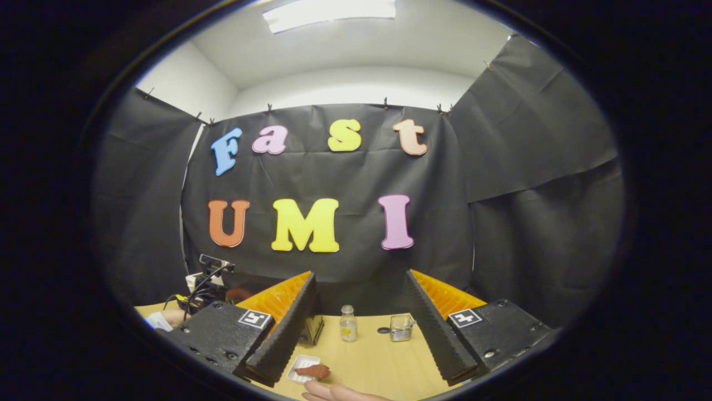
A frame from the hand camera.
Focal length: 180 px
**Estimate the camera's range to the spot at pixel (x=386, y=94). A rough figure will do.**
Roughly 117cm

**Let me know the depth of the spot at pixel (x=286, y=120). A rough figure will do.**
Roughly 96cm

**Looking at this photo, is the spot at pixel (x=498, y=167) or the spot at pixel (x=383, y=91) farther from where the picture was taken?**
The spot at pixel (x=383, y=91)

**Which of the two, the spot at pixel (x=284, y=79) or the spot at pixel (x=476, y=186), is further from the camera?**
The spot at pixel (x=284, y=79)

**What depth would a depth sensor at the camera report for the spot at pixel (x=316, y=94)? A rough figure will do.**
Roughly 134cm

**Please give distance of the spot at pixel (x=498, y=167) from the spot at pixel (x=284, y=79). A rough figure will do.**
Roughly 221cm

